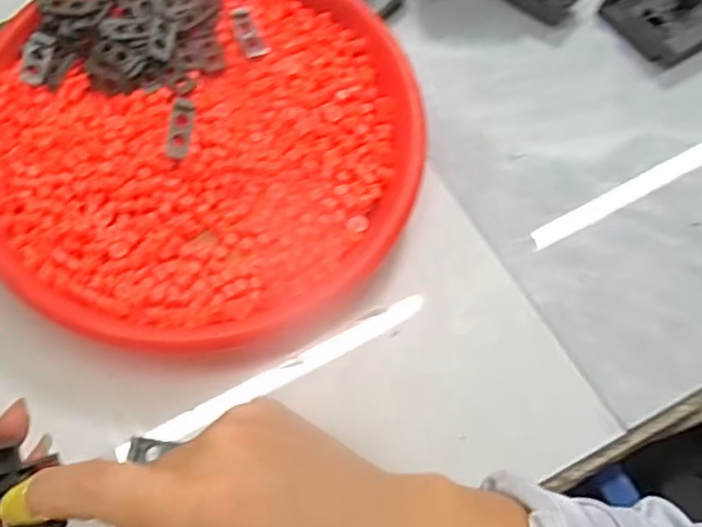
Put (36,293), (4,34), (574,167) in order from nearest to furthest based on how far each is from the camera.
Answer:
(36,293)
(4,34)
(574,167)

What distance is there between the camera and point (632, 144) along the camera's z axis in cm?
41.2

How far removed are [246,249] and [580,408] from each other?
0.616 feet

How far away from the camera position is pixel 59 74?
0.348 metres

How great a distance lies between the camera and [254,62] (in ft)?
1.217

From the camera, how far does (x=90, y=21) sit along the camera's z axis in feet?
1.147

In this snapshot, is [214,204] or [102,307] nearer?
[102,307]

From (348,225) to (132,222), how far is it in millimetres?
117

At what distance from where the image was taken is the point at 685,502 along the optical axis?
0.678 meters

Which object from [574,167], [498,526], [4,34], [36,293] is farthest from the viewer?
[574,167]

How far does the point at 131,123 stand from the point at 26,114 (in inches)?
2.39

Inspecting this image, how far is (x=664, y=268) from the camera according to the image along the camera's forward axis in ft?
1.254

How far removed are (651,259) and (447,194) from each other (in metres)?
0.112

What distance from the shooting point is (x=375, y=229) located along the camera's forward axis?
34.5 cm

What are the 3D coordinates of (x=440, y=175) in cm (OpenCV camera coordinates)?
(4.8, -5.2, 38.6)

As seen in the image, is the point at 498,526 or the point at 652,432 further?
the point at 652,432

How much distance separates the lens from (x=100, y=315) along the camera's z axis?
303 millimetres

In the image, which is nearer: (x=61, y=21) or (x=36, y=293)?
(x=36, y=293)

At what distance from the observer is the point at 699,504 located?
675mm

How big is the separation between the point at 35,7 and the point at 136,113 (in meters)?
0.091

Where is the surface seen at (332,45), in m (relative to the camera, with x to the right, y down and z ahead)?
(-0.014, -0.131, 0.380)

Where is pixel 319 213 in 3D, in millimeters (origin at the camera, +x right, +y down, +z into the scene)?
(-20, -28, 347)

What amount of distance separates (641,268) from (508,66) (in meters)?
0.142
